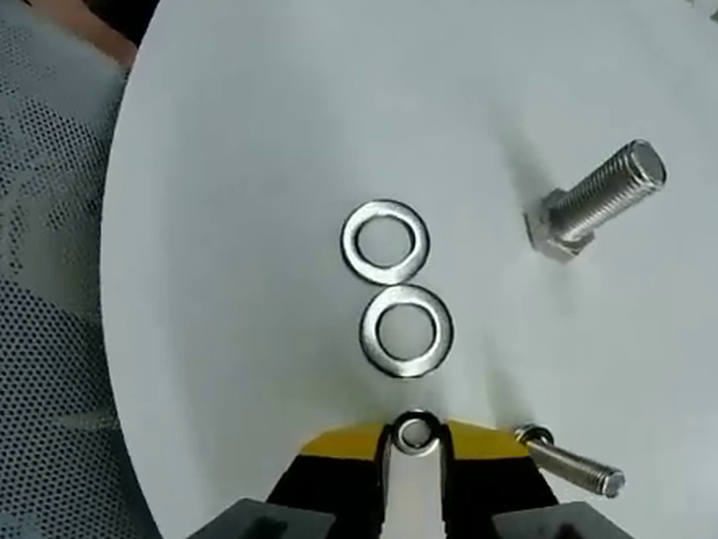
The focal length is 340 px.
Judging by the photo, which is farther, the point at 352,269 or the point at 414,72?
the point at 414,72

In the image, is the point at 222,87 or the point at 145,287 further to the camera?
the point at 222,87

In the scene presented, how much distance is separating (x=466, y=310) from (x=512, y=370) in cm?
3.2

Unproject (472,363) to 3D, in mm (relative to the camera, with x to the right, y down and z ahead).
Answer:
(44, 37, 126)

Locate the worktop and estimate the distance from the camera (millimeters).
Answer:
(258, 127), 151 millimeters

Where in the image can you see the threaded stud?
[596, 199]

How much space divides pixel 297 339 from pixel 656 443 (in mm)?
191

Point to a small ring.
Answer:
(414, 432)

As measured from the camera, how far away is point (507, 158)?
149mm

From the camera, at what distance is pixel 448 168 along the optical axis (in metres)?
0.146

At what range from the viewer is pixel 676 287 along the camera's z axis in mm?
134

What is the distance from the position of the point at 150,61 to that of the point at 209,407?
21.4 centimetres

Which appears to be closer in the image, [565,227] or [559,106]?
[565,227]

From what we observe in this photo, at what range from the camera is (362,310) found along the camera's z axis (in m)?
0.131

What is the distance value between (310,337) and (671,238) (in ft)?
0.684

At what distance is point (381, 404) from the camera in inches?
4.80

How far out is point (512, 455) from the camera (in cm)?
7.8

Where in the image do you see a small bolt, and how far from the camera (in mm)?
(567, 464), 81 mm

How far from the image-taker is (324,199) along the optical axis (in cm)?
14.2

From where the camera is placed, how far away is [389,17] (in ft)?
0.574

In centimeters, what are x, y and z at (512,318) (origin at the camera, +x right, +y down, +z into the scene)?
(6.2, 2.0, 13.0)
